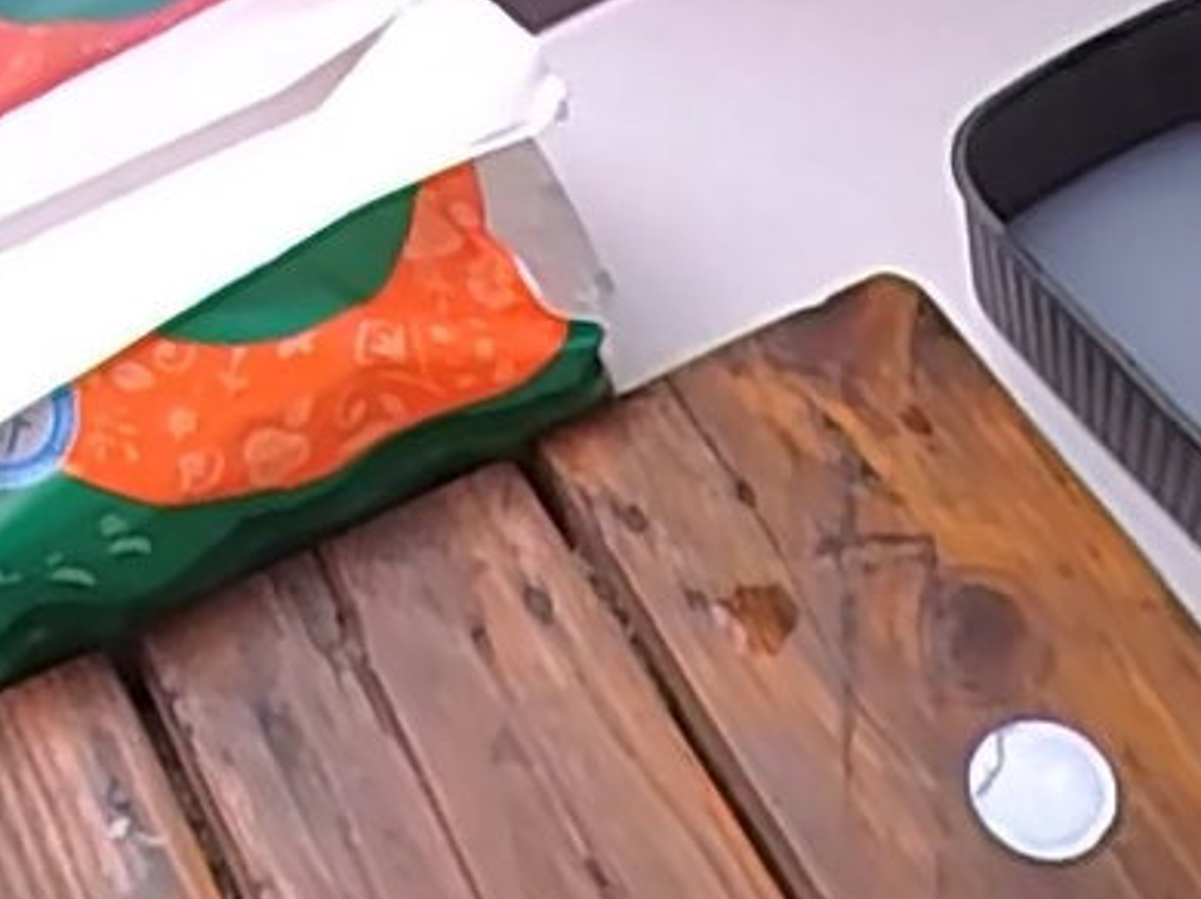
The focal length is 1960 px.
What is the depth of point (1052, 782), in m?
0.373
